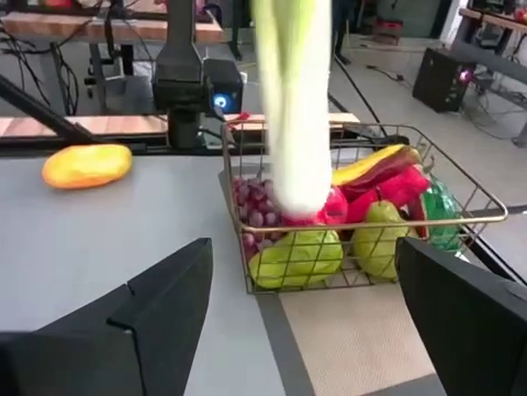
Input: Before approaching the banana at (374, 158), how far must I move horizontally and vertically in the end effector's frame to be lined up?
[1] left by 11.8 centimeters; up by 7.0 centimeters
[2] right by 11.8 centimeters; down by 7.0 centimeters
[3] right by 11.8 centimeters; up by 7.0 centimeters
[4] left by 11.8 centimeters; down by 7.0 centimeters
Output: [2] right by 11.8 centimeters; down by 7.0 centimeters
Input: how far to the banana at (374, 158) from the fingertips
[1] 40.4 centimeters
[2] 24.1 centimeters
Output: [1] 40.4 centimeters
